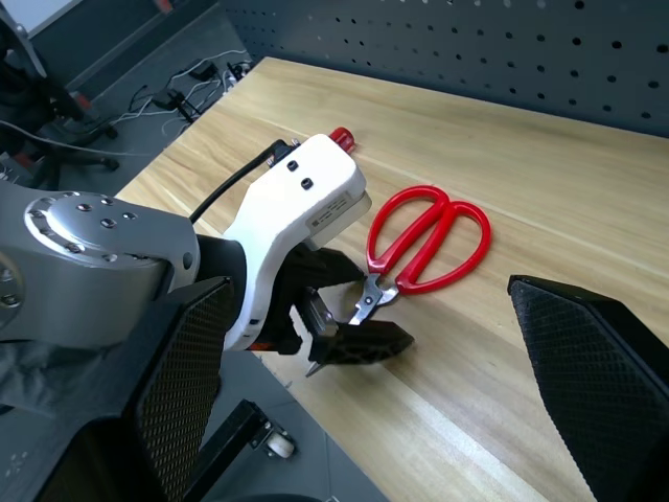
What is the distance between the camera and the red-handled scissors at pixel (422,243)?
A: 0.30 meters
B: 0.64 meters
A: 0.30 meters
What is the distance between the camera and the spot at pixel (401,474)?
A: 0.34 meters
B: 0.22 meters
B: 0.22 meters
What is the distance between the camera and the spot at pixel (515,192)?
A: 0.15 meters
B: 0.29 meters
B: 0.29 meters
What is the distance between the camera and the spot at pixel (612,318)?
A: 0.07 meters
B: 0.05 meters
A: 0.07 meters
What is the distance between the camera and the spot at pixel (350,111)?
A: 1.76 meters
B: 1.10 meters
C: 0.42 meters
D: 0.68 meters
C: 0.42 meters
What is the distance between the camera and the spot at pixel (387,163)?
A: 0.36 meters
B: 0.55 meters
A: 0.36 meters
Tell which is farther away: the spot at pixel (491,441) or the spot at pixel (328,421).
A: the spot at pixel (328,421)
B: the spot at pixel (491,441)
A: the spot at pixel (328,421)
